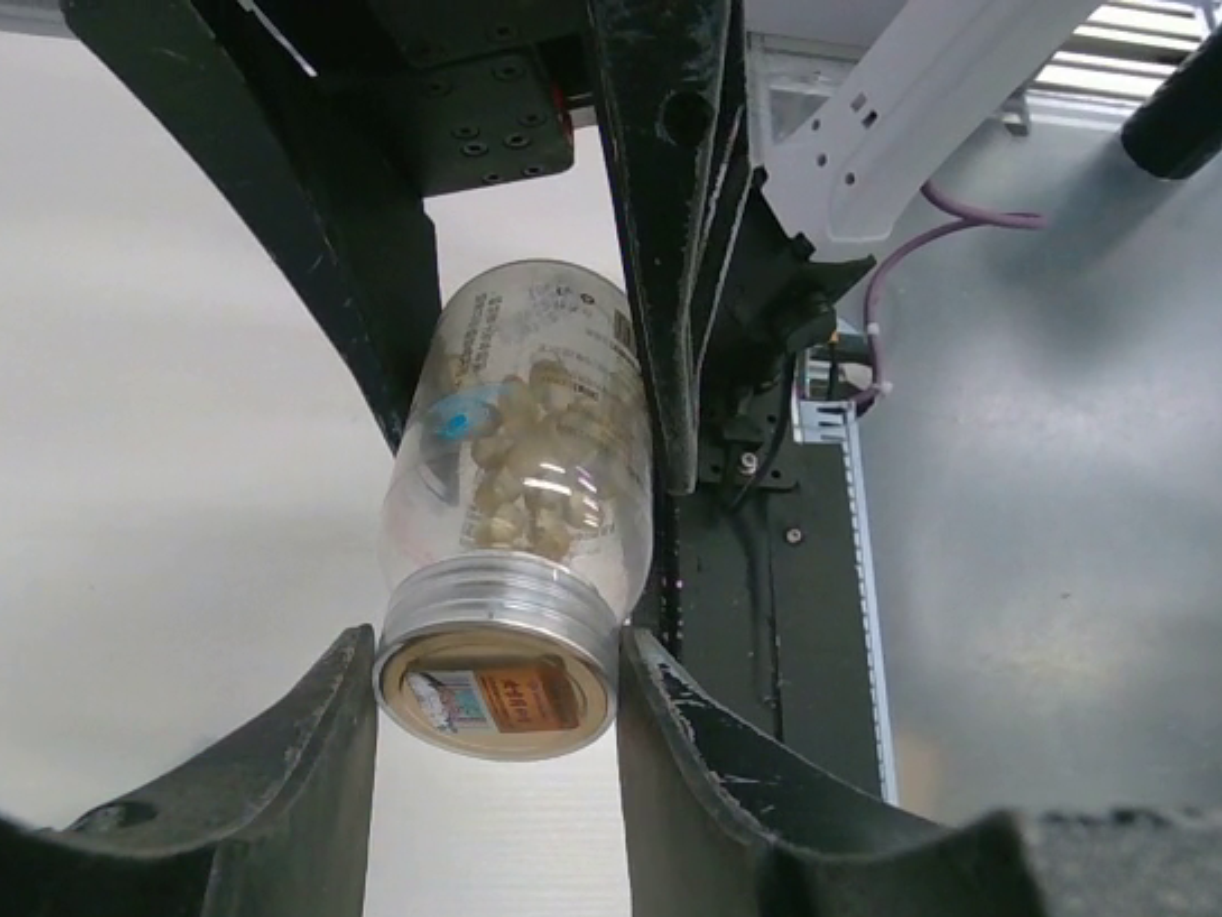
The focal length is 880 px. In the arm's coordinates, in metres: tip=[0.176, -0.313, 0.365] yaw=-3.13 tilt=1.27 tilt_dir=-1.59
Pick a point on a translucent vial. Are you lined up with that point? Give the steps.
Translucent vial: pixel (516, 536)
Where the gripper would land if lowered vertically: (506, 649)
Gap right in the picture ≈ 0.000 m
Gap up in the picture ≈ 0.016 m
Picture right, in the arm's axes = (cos(yaw), sin(yaw)) = (cos(-3.13), sin(-3.13)) = (-1.000, -0.012)
Picture up, in the arm's axes = (-sin(yaw), cos(yaw)) = (0.012, -1.000)
Move = gap right × picture right + gap up × picture up = 0.000 × (-1.000, -0.012) + 0.016 × (0.012, -1.000) = (0.000, -0.016) m
Target = tip + move = (0.176, -0.313) + (0.000, -0.016) = (0.176, -0.329) m
Length of the move = √(0.000² + (-0.016)²) = 0.016 m
Lined up (within 0.02 m)? 0.016 < 0.02, so yes
